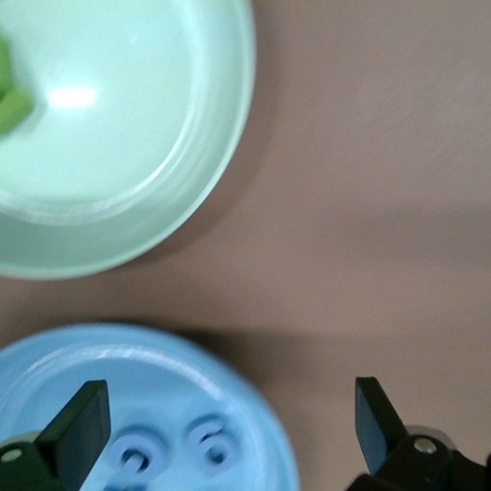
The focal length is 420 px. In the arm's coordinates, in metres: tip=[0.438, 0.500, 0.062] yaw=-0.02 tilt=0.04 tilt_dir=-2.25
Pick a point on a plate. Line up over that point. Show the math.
Plate: at (132, 60)
Going straight down, the gripper lands at: (243, 323)
Gap right in the image: about -0.052 m
Gap up in the image: about 0.138 m
Image right, in the arm's axes = (cos(yaw), sin(yaw)) = (cos(-0.02), sin(-0.02)) = (1.000, -0.020)
Image up, in the arm's axes = (-sin(yaw), cos(yaw)) = (0.020, 1.000)
Move = gap right * image right + gap up * image up = -0.052 * (1.000, -0.020) + 0.138 * (0.020, 1.000) = (-0.049, 0.139) m
Target = tip + move = (0.438, 0.500) + (-0.049, 0.139) = (0.389, 0.639) m
Length of the move = sqrt((-0.049)^2 + 0.139^2) = 0.147 m
Already lined up (within 0.02 m)? 0.147 >= 0.02, so no
